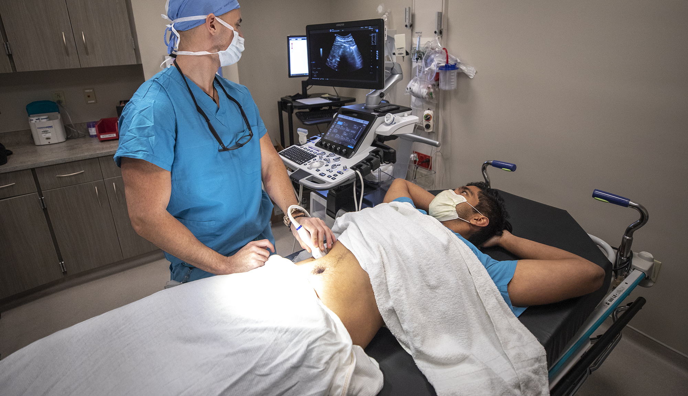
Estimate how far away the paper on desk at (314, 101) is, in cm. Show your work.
Edges: (296, 99), (331, 101)
Physical size ≈ 31.6 cm
Size in the image = √((331 − 296)² + (101 − 99)²) = 35 px
Focal length ≈ 370 px
Distance from the camera = focal length × physical size / size in the image = 370 × 31.6 / 35 = 334.1 cm
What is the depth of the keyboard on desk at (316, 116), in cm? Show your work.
Edges: (295, 114), (337, 111)
Physical size ≈ 36.5 cm
Size in the image = √((337 − 295)² + (114 − 111)²) = 42 px
Distance from the camera = focal length × physical size / size in the image = 370 × 36.5 / 42 = 321.5 cm
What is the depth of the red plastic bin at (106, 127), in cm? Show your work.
Edges: (106, 117), (106, 140)
Physical size ≈ 15.6 cm
Size in the image = 140 − 117 = 23 px
Distance from the camera = focal length × physical size / size in the image = 370 × 15.6 / 23 = 251.0 cm
